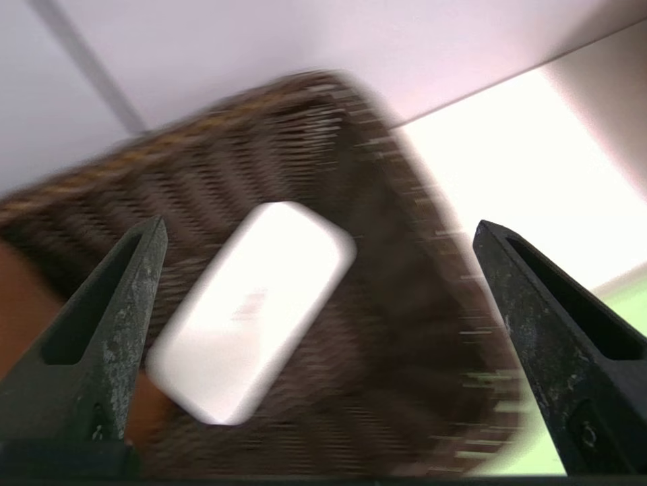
camera range to point x=29, y=451: 5.6 centimeters.
camera range to point x=321, y=154: 25.4 centimeters.
camera range to point x=103, y=157: 20.6 centimeters.
camera range to point x=456, y=453: 17.9 centimeters.
camera range to point x=315, y=439: 23.5 centimeters.
camera range to point x=9, y=414: 6.1 centimeters.
